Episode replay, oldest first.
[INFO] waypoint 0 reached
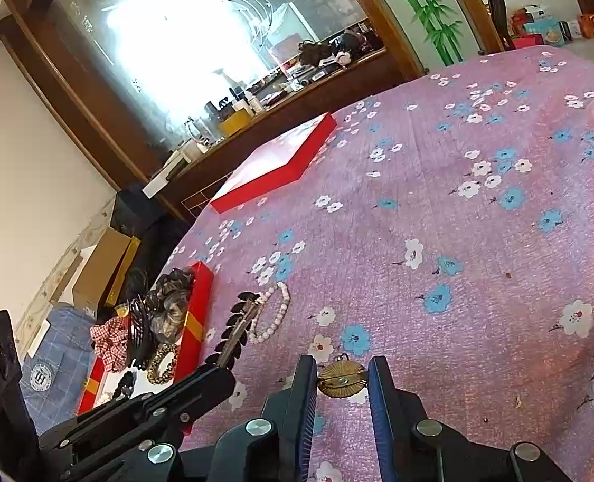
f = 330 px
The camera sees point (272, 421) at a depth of 0.07m.
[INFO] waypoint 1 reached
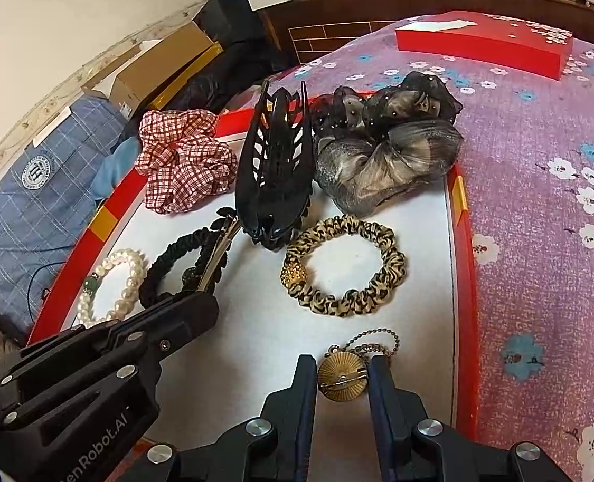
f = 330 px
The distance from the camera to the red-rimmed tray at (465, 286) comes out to 0.12m.
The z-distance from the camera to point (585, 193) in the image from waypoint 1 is 0.15m.
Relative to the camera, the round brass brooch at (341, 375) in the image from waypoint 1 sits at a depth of 0.12m.
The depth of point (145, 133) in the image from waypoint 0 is 1.48m.
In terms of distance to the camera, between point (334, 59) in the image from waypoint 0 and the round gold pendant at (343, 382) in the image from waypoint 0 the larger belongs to point (334, 59) in the image from waypoint 0.
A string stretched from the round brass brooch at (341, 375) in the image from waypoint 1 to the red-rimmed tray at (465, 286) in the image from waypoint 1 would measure 0.06m.
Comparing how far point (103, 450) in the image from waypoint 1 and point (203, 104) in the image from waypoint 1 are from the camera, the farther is point (203, 104) in the image from waypoint 1.
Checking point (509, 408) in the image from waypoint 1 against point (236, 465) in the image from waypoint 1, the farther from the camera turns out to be point (509, 408) in the image from waypoint 1.
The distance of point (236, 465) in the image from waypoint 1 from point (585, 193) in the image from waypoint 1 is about 0.23m.
